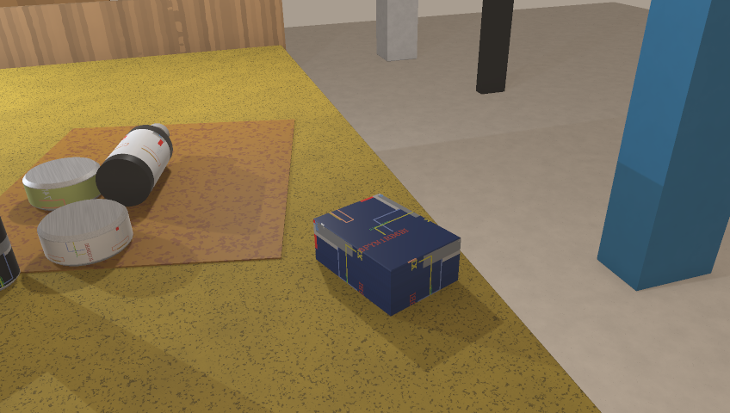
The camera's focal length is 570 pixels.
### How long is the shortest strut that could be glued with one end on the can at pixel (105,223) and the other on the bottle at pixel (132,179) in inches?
1.6 in.

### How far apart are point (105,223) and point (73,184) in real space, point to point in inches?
5.0 in.

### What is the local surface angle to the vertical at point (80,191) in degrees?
0 deg.

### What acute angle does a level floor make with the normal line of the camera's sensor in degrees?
28 deg.

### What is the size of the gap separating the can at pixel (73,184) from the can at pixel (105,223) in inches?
2.1 in.

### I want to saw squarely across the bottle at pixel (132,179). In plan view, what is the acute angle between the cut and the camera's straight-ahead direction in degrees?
86 deg.

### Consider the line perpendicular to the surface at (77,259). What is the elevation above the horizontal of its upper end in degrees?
1 deg.

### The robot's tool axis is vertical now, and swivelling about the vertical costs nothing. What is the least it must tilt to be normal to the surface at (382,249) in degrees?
0 deg.

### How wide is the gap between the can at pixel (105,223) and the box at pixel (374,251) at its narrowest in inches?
7.8 in.

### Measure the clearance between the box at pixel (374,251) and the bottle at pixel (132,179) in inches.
9.1 in.

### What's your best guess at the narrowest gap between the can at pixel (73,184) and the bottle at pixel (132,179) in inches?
0.4 in.

